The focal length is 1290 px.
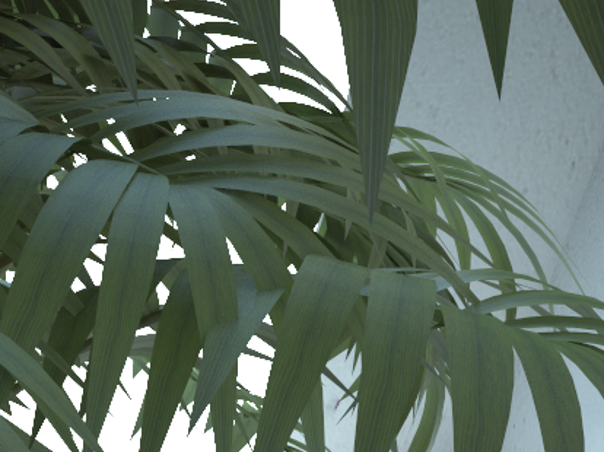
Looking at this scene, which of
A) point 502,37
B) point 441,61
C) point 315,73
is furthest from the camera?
point 441,61

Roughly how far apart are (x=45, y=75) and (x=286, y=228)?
0.28 meters

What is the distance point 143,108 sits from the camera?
0.36m

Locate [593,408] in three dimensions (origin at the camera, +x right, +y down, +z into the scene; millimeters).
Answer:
(457, 291, 2116)

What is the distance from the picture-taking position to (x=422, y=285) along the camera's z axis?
0.29 meters

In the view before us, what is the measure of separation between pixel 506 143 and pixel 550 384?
5.73ft

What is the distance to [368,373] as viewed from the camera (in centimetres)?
26

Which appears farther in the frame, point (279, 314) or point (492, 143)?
point (492, 143)

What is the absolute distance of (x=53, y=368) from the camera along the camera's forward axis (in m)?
0.29

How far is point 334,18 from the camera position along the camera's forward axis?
186 centimetres

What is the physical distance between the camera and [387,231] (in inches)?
12.8

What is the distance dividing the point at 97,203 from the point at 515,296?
11cm

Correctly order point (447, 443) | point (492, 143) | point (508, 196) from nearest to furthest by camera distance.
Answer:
point (508, 196) < point (492, 143) < point (447, 443)

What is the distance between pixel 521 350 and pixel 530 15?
1.62 meters

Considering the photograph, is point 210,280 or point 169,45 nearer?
point 210,280

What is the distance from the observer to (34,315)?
0.26m

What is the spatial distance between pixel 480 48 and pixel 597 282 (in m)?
0.46

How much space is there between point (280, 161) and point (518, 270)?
188 centimetres

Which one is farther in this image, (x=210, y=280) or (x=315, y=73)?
(x=315, y=73)

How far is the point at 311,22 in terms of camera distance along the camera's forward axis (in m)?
1.95

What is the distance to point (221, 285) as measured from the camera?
0.28 m

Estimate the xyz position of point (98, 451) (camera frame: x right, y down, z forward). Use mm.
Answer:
(-35, 39, 223)

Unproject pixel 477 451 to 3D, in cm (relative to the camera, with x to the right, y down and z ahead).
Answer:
(3, 4, 24)
